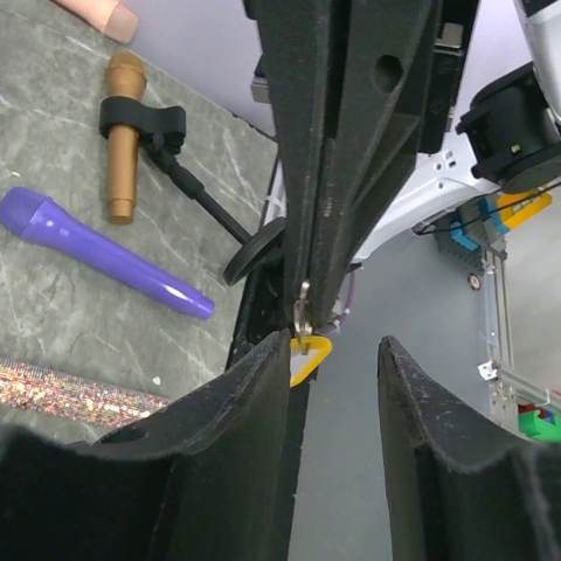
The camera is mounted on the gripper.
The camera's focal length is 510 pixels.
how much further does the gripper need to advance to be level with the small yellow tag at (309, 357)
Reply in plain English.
Measured along the approach axis, the fingertips are short of the small yellow tag at (309, 357) by 0.8 cm.
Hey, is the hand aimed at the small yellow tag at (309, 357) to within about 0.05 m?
yes
